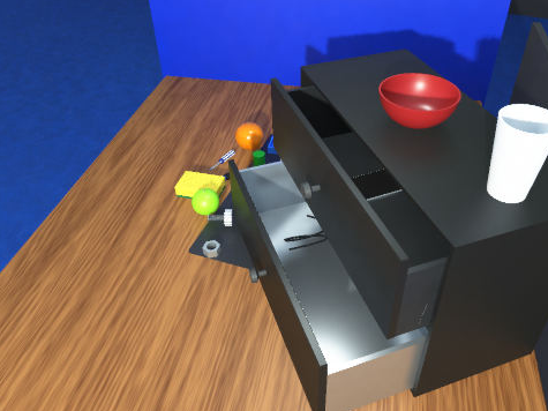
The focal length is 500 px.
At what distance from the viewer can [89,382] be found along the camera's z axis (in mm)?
854

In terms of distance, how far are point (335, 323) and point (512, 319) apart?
297 mm

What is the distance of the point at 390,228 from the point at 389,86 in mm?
237

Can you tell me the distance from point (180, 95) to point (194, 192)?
528 mm

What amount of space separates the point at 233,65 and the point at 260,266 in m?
0.88

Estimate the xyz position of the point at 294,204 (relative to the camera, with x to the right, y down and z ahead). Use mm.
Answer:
(48, -1, 1159)

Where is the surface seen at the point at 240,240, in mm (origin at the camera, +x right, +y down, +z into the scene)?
(-72, 75, 1091)

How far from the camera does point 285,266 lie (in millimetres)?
1018

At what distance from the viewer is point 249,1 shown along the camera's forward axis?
1.47 metres

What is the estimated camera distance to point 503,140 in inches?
23.41

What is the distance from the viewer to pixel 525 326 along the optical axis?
784mm

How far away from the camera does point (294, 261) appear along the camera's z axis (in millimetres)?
1027

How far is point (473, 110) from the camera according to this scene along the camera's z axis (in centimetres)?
82.3

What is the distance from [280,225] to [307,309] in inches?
9.14

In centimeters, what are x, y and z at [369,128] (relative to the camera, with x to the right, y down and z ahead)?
(15.2, -12.1, 78.9)

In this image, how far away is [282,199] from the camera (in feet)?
3.73

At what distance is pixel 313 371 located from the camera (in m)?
0.72

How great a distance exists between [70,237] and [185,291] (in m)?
0.31
